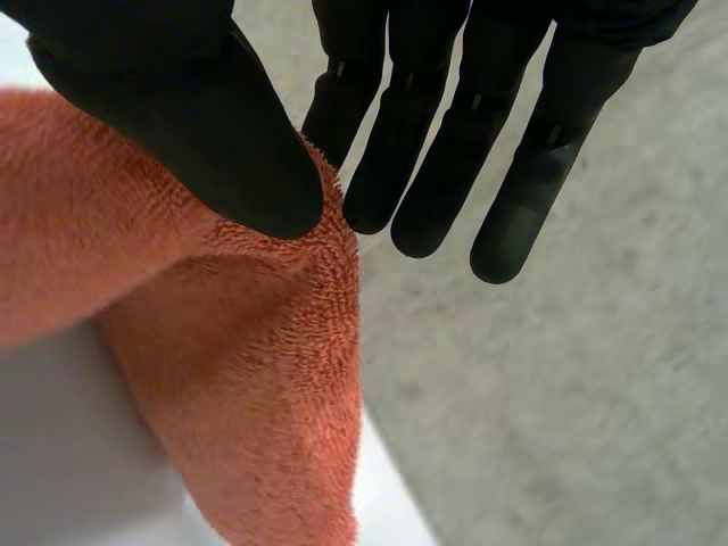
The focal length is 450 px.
**Which one's nearer, the spot at pixel (683, 170) or the spot at pixel (25, 56)?**
The spot at pixel (25, 56)

**What depth would a depth sensor at the camera report for the spot at pixel (709, 57)? [mm]**
542mm

**Distance of the spot at pixel (480, 287) from the lens? [mm]**
603mm

**What depth would a depth sensor at the camera report for the spot at pixel (379, 346)? [mm]**
642mm

**How far is it from the spot at pixel (485, 329) over to the spot at pixel (379, 346)? [mm]**
149mm

**I'm wondering how far the spot at pixel (480, 287) is from the spot at pixel (637, 473). [mm]**
284mm

**Can you tell how far the spot at pixel (485, 329) is from the camera? [mm]**
596mm

